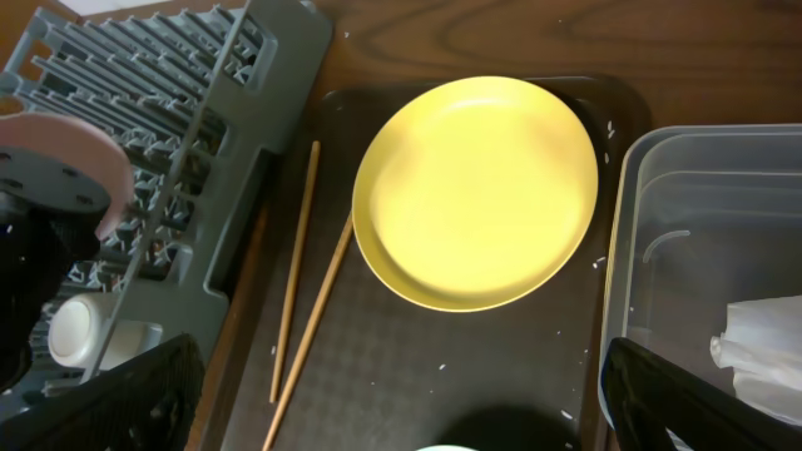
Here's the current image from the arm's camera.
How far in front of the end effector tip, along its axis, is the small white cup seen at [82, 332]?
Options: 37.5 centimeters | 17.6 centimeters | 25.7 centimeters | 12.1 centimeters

17.6 centimeters

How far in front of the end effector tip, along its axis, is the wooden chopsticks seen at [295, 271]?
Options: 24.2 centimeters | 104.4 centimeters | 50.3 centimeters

24.2 centimeters

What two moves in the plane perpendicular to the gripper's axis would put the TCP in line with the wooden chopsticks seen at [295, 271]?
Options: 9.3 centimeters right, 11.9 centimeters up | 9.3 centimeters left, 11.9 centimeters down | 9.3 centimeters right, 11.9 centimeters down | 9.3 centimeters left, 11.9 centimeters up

9.3 centimeters left, 11.9 centimeters down

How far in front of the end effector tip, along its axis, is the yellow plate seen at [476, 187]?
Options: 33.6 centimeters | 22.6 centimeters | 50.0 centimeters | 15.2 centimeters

22.6 centimeters

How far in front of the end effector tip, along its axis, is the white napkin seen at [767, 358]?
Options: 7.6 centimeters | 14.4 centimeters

7.6 centimeters

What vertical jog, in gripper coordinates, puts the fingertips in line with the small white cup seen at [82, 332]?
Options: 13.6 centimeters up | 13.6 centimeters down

13.6 centimeters down

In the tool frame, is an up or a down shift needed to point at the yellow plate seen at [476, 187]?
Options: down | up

down

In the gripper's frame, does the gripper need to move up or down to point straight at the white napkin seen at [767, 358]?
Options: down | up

down

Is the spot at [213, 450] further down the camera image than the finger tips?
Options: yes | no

yes

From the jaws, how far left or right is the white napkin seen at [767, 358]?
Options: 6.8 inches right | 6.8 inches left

6.8 inches right

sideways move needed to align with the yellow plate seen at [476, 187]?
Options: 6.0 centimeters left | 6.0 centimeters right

6.0 centimeters right

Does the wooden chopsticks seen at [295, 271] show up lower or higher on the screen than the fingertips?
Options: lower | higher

higher

